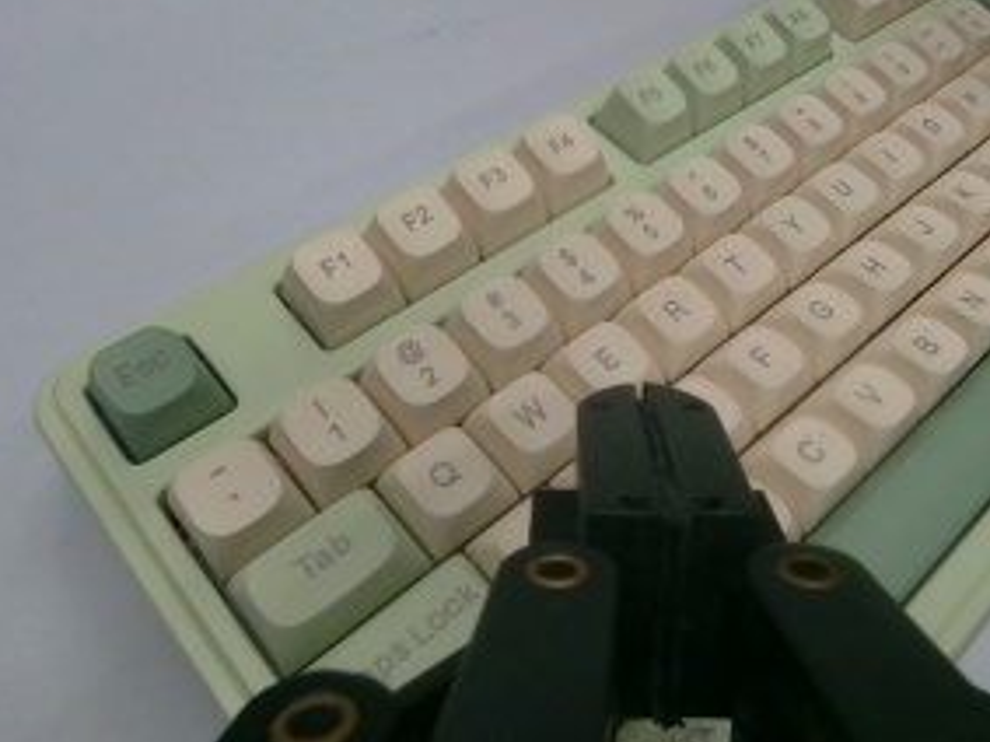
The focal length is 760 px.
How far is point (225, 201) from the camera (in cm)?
20.6
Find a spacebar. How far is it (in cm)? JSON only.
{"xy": [911, 505], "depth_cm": 13.3}
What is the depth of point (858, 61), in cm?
19.9
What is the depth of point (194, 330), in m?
0.14
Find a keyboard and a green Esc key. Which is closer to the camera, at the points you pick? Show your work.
Keyboard: pixel (900, 222), depth ≈ 17.1 cm
Green Esc key: pixel (155, 390), depth ≈ 12.6 cm
Comparison: 12.6 < 17.1
Closer to the camera: green Esc key
